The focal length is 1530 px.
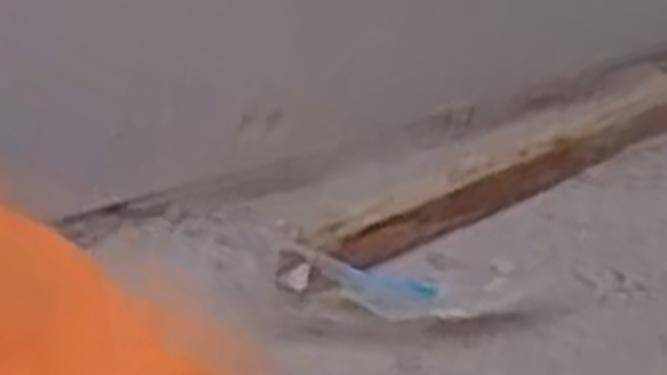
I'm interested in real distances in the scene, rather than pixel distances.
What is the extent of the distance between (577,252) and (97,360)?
65.2 centimetres

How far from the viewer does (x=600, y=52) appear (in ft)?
3.138

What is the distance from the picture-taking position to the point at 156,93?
821 millimetres

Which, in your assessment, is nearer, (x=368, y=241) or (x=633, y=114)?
(x=368, y=241)

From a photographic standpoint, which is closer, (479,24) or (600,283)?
(600,283)

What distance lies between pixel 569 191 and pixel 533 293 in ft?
0.316

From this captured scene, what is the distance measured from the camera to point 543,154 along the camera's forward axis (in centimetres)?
88.0

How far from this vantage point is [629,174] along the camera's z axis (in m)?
0.908

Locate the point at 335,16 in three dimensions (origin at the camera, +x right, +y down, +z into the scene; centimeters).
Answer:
(0.1, -9.9, 89.2)

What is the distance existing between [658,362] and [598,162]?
173 millimetres

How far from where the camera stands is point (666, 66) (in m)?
0.960

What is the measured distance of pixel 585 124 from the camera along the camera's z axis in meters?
0.926

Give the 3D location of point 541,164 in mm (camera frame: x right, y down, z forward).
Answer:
(119, -13, 878)

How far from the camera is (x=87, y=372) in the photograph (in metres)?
0.221

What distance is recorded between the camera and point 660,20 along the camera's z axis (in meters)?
0.957

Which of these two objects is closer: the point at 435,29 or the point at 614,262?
the point at 614,262

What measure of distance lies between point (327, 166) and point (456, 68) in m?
0.126

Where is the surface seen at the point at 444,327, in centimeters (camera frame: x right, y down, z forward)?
(5.7, 7.2, 78.7)

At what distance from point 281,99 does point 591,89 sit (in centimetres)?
20.3

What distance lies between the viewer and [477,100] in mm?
954

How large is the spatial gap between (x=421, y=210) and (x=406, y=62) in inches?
5.08
